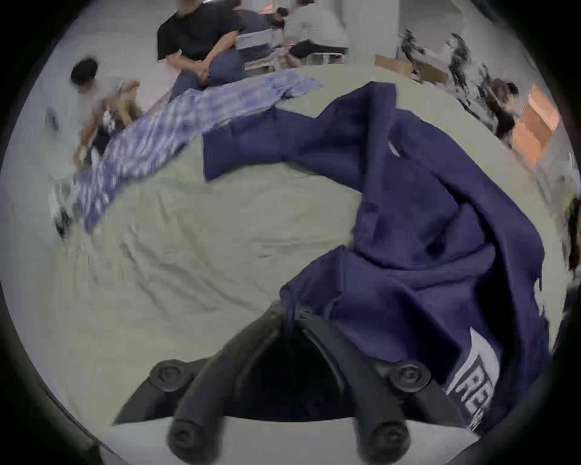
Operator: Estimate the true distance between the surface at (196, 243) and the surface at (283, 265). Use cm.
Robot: 9 cm.
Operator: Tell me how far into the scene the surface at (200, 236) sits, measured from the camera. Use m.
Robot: 0.15 m.
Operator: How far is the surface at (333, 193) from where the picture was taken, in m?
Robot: 0.16 m.
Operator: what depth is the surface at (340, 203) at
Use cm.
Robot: 15 cm.
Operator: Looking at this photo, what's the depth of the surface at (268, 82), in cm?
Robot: 29 cm.
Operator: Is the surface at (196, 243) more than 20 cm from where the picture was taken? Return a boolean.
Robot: False
